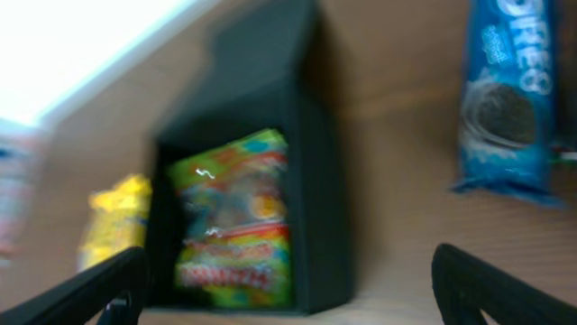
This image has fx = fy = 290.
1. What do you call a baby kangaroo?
A joey
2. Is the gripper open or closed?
Open
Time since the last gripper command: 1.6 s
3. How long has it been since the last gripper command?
1.6 s
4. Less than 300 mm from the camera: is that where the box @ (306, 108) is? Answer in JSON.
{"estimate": true}
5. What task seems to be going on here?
Packing snacks into a box
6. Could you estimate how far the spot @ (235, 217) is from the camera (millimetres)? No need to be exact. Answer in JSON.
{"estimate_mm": 299}
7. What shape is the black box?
The black box is rectangular.
